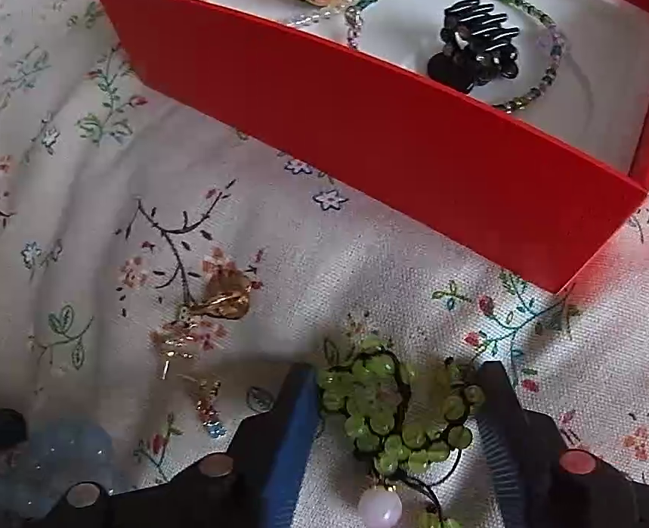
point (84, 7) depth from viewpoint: 21cm.
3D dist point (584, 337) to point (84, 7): 28cm.
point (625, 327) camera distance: 11cm.
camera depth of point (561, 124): 10cm.
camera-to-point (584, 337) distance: 11cm.
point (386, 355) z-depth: 12cm.
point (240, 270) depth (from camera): 14cm.
